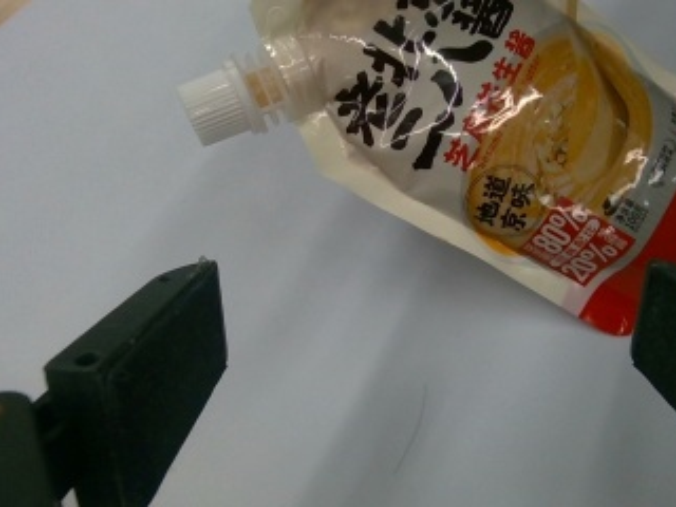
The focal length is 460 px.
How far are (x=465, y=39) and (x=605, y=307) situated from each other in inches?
4.17

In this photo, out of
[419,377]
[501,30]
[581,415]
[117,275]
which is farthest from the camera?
[117,275]

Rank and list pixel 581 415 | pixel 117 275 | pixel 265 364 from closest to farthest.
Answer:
pixel 581 415 → pixel 265 364 → pixel 117 275

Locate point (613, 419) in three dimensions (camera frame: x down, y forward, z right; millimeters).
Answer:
(57, 149, 95)

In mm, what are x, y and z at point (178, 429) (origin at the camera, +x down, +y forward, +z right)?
(29, 78, -26)

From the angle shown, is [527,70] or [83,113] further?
[83,113]

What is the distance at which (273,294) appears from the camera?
23.6 centimetres

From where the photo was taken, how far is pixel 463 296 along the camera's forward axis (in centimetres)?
19.0

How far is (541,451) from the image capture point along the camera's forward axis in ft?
0.512

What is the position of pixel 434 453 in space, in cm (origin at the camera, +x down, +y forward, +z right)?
(7.7, 17.3, 3.7)

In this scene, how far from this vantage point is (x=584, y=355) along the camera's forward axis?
161 mm

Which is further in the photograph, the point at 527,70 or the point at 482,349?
the point at 482,349

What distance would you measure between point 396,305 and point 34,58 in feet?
1.568

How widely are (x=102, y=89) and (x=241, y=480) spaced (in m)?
0.340

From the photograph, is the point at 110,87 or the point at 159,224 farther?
the point at 110,87

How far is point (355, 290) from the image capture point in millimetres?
215

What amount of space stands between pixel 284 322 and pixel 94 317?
13.8cm

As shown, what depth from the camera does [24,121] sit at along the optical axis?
1.428 feet

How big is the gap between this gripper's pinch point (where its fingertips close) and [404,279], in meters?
0.094

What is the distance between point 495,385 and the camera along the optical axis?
0.171 metres

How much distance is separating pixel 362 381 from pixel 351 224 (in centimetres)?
7.7

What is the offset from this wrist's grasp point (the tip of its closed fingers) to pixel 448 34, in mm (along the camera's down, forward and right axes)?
(-71, 19, 13)

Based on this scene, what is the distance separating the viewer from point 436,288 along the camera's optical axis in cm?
19.7

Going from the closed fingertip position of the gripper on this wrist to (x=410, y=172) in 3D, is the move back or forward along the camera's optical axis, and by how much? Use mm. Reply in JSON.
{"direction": "forward", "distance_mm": 31}

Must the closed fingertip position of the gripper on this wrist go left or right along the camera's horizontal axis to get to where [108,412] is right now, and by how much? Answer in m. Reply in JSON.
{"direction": "left", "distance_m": 0.049}

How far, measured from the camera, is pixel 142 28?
0.407m

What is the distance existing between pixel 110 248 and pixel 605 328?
0.289 meters
